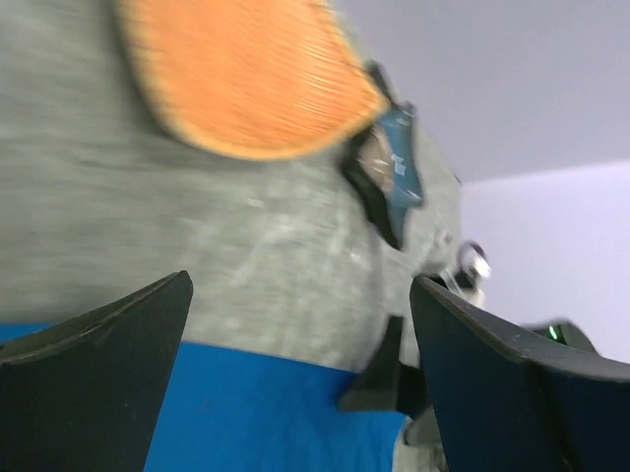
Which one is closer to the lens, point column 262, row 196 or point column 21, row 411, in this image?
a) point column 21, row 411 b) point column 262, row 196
a) point column 21, row 411
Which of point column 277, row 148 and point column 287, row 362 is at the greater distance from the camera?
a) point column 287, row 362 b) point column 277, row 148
a) point column 287, row 362
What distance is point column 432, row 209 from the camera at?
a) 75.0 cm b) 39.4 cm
a) 75.0 cm
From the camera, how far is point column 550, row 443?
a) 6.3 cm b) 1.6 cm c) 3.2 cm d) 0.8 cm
a) 6.3 cm
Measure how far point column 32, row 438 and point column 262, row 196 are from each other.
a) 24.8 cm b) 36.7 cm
a) 24.8 cm
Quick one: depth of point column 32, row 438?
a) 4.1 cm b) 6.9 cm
b) 6.9 cm
